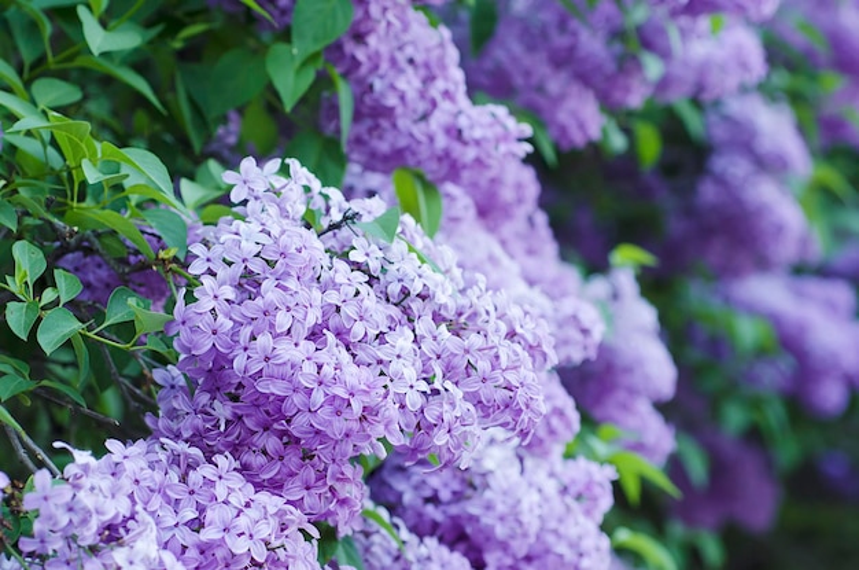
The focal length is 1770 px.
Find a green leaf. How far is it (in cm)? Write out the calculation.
Pixel: (121, 76)
Opposite edges: (81, 55), (166, 111)
Size in the image = √((166 - 81)² + (111 - 55)²) = 102 px
Actual size ≈ 4.6 cm
Distance from the camera = focal length · actual size / size in the image = 1770 · 4.6 / 102 = 79.8 cm
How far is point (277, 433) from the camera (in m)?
0.666
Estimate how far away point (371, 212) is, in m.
0.711
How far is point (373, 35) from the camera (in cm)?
83.1
